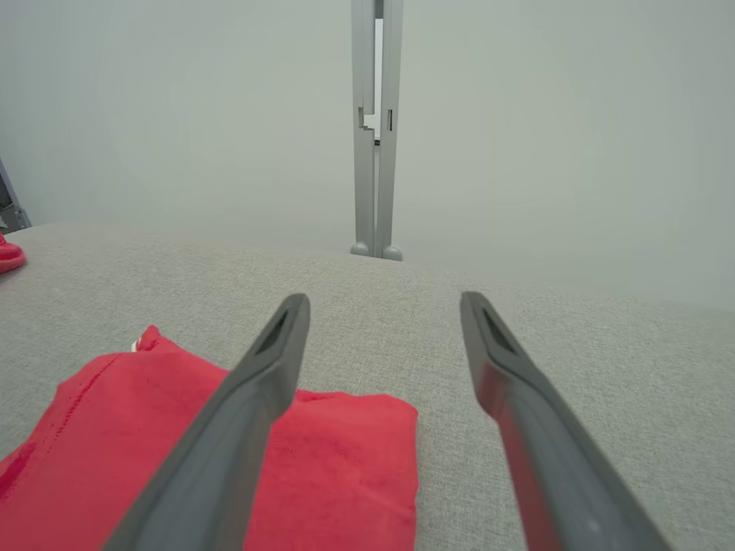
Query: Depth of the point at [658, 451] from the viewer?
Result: 229 mm
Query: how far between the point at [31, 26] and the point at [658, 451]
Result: 1241 mm
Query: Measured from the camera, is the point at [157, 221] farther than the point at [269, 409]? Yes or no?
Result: yes
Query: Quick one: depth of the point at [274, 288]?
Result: 382 mm
